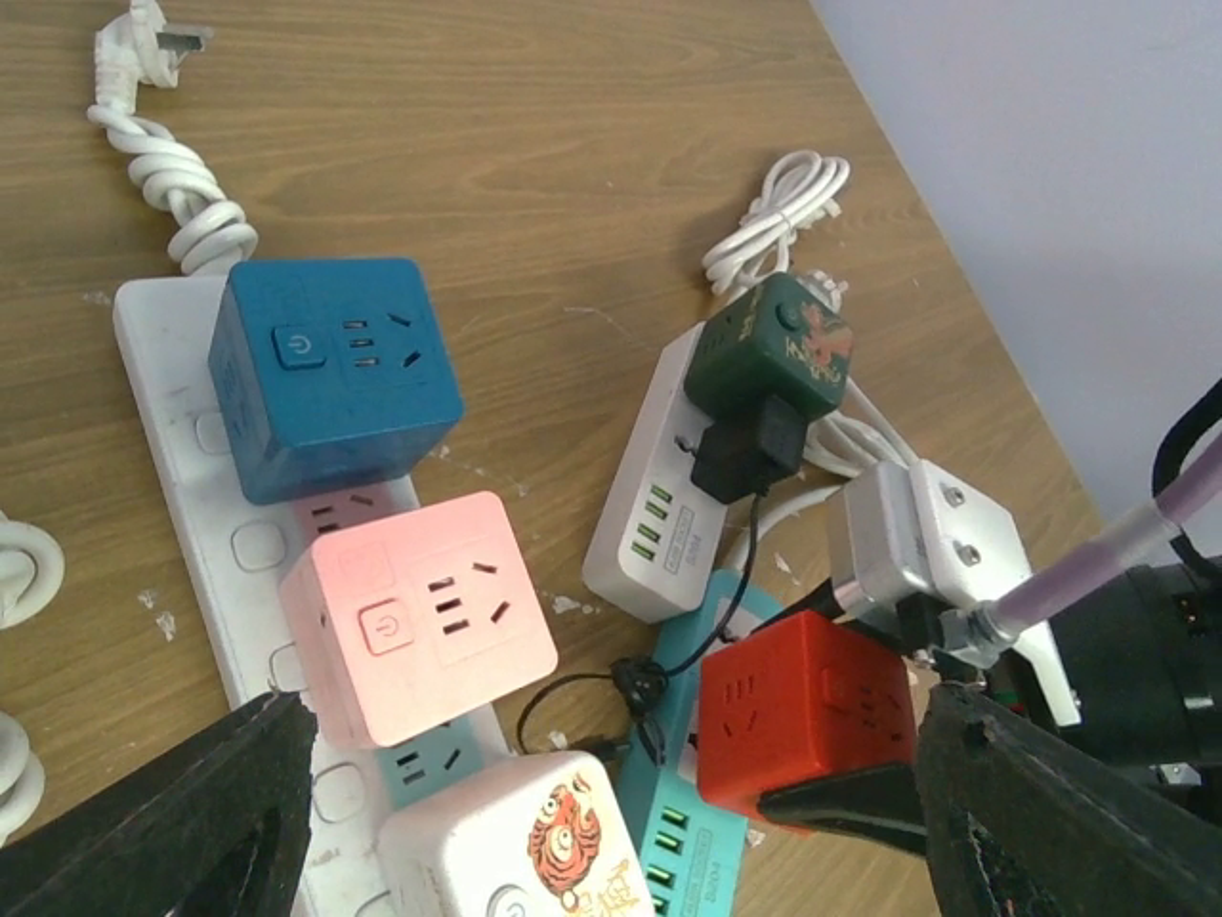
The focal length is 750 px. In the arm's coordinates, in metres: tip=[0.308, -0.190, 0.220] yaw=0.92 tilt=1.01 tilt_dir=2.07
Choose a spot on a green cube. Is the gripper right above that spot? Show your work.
Green cube: pixel (774, 342)
Where the gripper would land: (289, 790)
Gap right in the picture: about 0.159 m
Gap up in the picture: about 0.181 m
Picture right, in the arm's axes = (cos(yaw), sin(yaw)) = (cos(0.92), sin(0.92)) = (0.606, 0.796)
Picture up, in the arm's axes = (-sin(yaw), cos(yaw)) = (-0.796, 0.606)
Move = gap right * picture right + gap up * picture up = 0.159 * (0.606, 0.796) + 0.181 * (-0.796, 0.606) = (-0.048, 0.236) m
New position = tip + move = (0.308, -0.190) + (-0.048, 0.236) = (0.260, 0.046) m
Distance to move = sqrt((-0.048)^2 + 0.236^2) = 0.241 m
Lined up (within 0.02 m)? 0.241 >= 0.02, so no
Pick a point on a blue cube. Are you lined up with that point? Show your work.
Blue cube: pixel (333, 373)
Where the gripper would land: (289, 790)
Gap right in the picture: about -0.023 m (measured parallel to the ground, though from here the point appears right of the landing spot)
Gap up in the picture: about 0.109 m
Picture right, in the arm's axes = (cos(yaw), sin(yaw)) = (cos(0.92), sin(0.92)) = (0.606, 0.796)
Picture up, in the arm's axes = (-sin(yaw), cos(yaw)) = (-0.796, 0.606)
Move = gap right * picture right + gap up * picture up = -0.023 * (0.606, 0.796) + 0.109 * (-0.796, 0.606) = (-0.101, 0.048) m
New position = tip + move = (0.308, -0.190) + (-0.101, 0.048) = (0.207, -0.142) m
Distance to move = sqrt((-0.101)^2 + 0.048^2) = 0.112 m
Lined up (within 0.02 m)? 0.112 >= 0.02, so no
